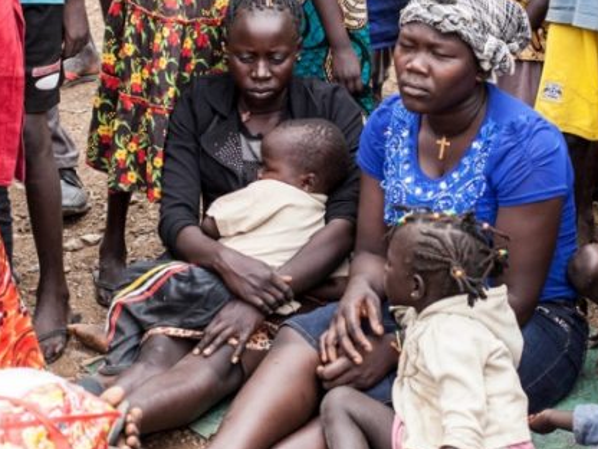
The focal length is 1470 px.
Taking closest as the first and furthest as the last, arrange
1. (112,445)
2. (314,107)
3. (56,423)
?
(56,423) → (112,445) → (314,107)

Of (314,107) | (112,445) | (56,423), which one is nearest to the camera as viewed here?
(56,423)

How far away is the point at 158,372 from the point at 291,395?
0.44m

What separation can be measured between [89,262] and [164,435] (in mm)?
1304

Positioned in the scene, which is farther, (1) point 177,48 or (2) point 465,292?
(1) point 177,48

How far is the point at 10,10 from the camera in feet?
12.4

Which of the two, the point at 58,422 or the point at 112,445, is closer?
the point at 58,422

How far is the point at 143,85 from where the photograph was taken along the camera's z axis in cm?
455

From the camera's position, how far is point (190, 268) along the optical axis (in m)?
4.03

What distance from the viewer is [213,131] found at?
14.0 feet

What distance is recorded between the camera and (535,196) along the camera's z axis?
11.9ft

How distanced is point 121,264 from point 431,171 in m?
1.37

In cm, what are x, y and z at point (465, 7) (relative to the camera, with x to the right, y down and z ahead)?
(41, -54, 364)

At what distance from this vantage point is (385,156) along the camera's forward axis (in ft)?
12.8

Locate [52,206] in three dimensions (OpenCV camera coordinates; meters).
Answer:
(-0.72, -0.05, 4.30)

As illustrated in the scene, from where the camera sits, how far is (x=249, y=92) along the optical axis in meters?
4.22

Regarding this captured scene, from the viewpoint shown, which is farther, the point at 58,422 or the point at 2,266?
the point at 2,266

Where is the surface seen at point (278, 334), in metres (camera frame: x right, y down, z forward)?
(-0.05, 0.28, 3.82)

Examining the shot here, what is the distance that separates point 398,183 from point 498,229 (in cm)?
31

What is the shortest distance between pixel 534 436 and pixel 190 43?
160 cm

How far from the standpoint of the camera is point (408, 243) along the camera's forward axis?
11.4 ft

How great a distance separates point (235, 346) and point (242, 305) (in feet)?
0.38

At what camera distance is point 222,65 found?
456 cm
